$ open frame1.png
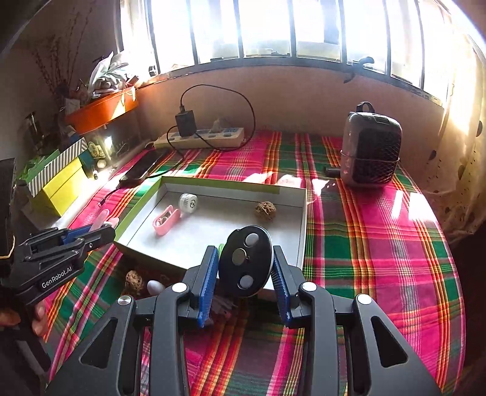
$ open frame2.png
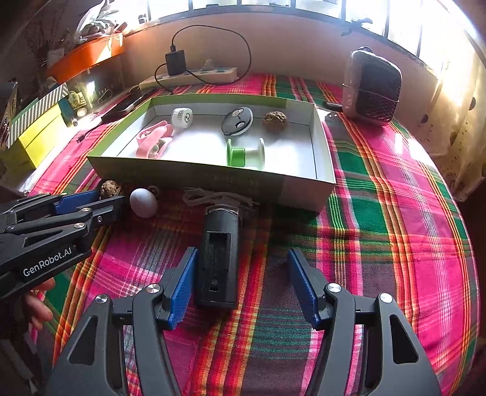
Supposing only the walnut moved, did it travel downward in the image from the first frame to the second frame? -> no
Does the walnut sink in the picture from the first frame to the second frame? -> no
